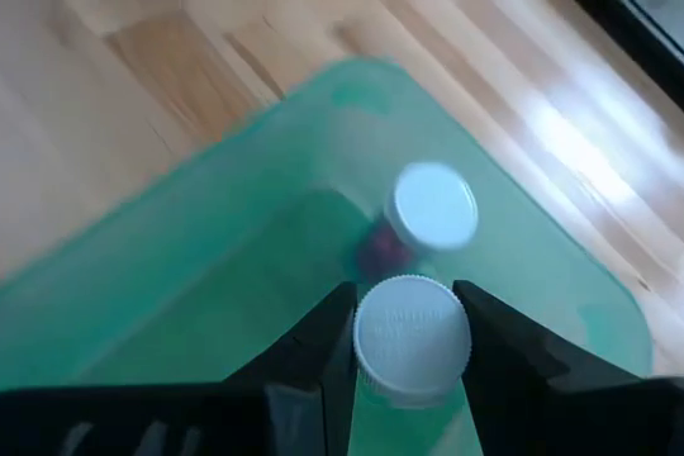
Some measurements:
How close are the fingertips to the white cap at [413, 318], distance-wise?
around 2.0 centimeters

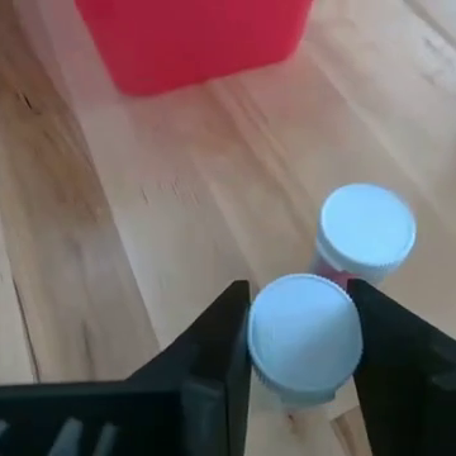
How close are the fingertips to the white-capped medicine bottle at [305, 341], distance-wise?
around 2.1 centimeters

